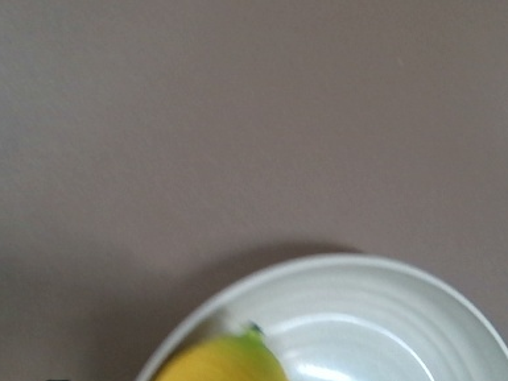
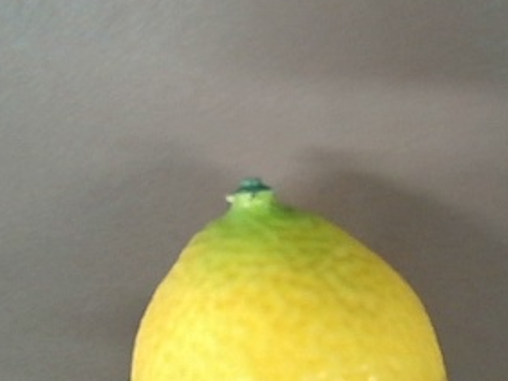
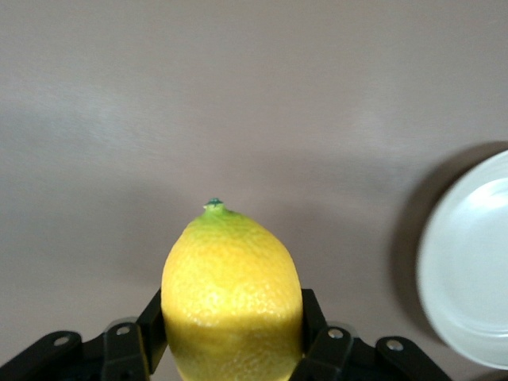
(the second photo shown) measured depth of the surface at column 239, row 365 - 0.11 m.
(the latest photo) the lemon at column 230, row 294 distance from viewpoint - 0.11 m.
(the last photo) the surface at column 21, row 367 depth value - 0.10 m.
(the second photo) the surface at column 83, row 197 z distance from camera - 0.18 m.
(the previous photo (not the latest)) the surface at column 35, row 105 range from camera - 0.18 m.
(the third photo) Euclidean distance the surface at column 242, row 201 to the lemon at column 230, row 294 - 0.15 m.
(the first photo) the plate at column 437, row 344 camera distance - 0.24 m.
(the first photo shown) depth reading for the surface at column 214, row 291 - 0.23 m.
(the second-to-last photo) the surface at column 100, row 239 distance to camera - 0.19 m.
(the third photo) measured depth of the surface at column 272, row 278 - 0.12 m.
